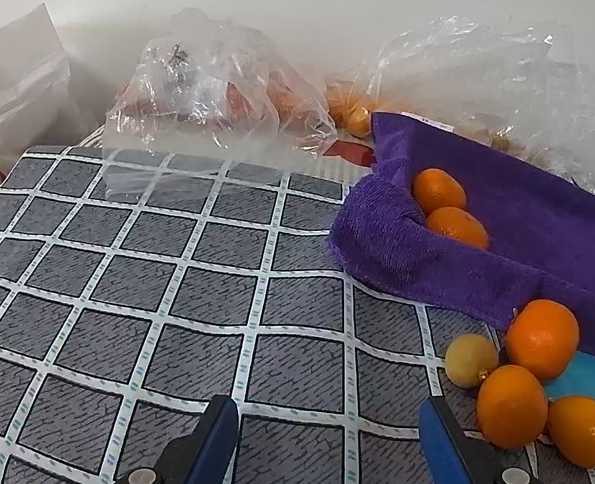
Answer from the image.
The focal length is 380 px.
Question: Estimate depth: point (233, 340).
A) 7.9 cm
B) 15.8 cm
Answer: B

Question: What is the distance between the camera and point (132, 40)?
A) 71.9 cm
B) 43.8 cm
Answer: B

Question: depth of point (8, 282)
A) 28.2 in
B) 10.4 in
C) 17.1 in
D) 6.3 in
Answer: D

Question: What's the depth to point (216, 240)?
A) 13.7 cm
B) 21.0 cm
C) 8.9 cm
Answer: B

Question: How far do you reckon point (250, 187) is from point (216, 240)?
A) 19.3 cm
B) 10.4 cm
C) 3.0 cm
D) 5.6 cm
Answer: D

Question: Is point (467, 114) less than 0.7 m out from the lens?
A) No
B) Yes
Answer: B

